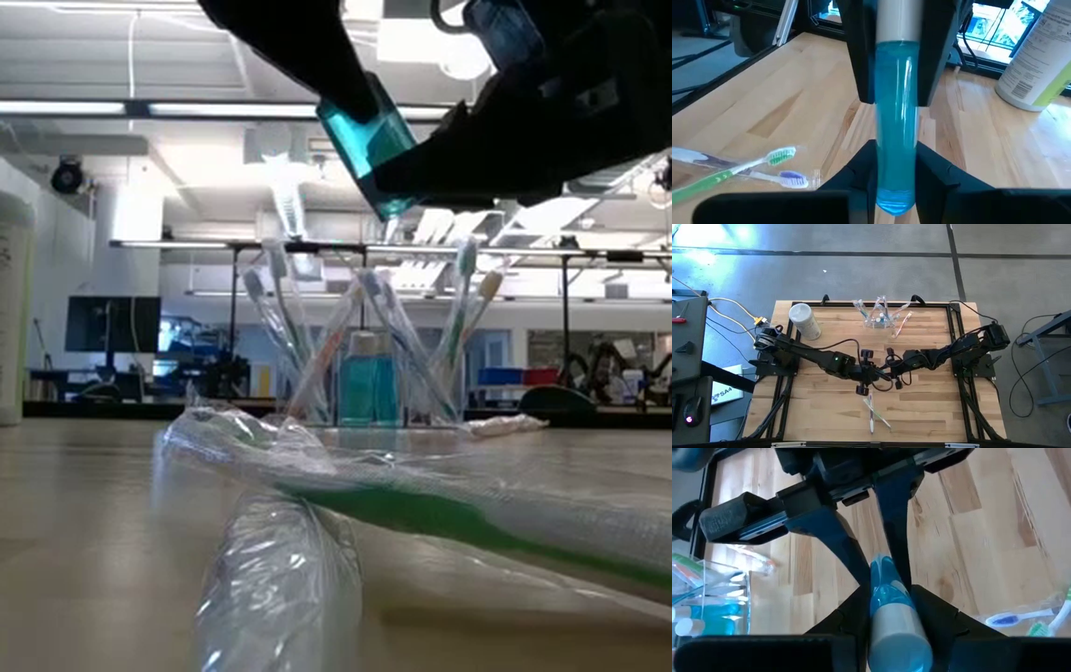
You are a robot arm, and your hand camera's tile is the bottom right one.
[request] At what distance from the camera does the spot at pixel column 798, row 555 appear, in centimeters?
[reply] 34.6 centimeters
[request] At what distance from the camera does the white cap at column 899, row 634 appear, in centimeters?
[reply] 6.4 centimeters
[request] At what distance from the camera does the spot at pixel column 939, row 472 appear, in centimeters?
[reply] 29.6 centimeters
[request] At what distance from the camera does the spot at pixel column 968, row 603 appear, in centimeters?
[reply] 24.2 centimeters
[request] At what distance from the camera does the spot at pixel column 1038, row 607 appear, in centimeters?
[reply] 21.7 centimeters
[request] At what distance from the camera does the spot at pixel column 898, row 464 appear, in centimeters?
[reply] 11.7 centimeters
